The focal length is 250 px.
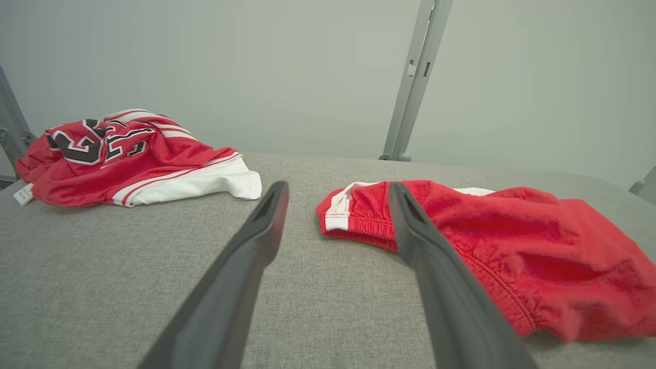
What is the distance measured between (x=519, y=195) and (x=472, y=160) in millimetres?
606

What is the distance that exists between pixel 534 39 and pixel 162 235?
0.873 m

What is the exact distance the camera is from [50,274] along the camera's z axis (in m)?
0.187

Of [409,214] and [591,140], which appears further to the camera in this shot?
[591,140]

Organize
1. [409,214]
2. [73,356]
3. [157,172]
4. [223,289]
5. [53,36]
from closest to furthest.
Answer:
[223,289]
[409,214]
[73,356]
[157,172]
[53,36]

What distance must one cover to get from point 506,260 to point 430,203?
0.225 feet

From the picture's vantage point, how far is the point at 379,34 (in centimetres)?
57.6

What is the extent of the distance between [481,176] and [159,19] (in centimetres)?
71.4

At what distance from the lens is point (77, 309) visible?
0.554 ft

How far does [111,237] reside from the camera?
0.734 feet

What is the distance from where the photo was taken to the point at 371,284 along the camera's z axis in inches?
8.35

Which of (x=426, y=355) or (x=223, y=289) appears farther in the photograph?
(x=426, y=355)

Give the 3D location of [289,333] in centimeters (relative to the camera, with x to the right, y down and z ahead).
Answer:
(-2.7, 11.1, 17.3)

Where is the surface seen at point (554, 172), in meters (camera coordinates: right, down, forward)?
(0.456, -0.006, 0.490)

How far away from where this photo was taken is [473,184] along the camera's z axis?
389mm

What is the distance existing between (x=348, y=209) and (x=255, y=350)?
5.63 inches

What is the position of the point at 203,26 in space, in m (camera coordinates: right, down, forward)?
(-0.271, -0.325, 0.536)

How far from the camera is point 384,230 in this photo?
233 mm

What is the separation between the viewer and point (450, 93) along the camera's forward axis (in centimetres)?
67.0

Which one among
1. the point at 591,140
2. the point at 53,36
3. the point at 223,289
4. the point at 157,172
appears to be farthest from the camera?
the point at 591,140

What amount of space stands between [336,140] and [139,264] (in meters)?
0.564

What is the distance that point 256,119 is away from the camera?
2.151 ft
